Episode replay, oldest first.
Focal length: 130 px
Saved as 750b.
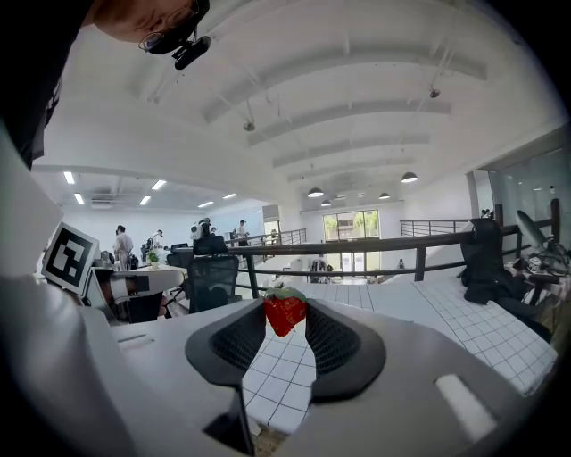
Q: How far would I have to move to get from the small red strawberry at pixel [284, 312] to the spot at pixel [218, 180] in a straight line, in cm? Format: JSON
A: {"value_cm": 322}
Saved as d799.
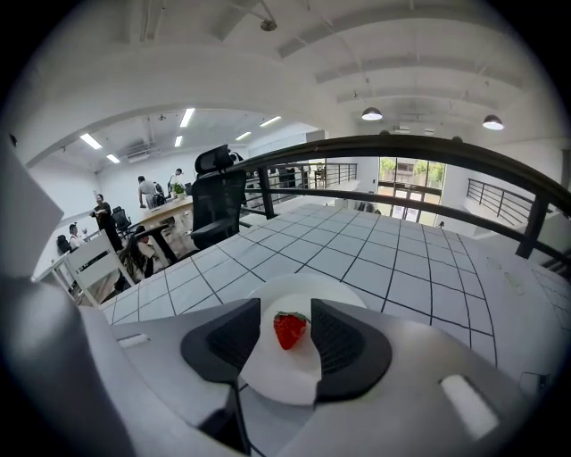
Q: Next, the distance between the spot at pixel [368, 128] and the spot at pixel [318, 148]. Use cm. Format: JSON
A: {"value_cm": 612}
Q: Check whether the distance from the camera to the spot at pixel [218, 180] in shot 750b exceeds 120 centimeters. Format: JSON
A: {"value": true}
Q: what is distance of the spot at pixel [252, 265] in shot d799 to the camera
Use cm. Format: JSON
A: {"value_cm": 24}
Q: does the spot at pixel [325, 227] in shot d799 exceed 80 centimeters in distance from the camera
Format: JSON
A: {"value": false}
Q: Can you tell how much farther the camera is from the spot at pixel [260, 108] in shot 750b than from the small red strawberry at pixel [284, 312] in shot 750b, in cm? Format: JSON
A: {"value_cm": 213}
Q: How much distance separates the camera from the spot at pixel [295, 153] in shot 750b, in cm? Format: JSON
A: {"value_cm": 425}
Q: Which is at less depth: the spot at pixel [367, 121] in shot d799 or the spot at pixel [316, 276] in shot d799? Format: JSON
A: {"value": "spot at pixel [316, 276] in shot d799"}
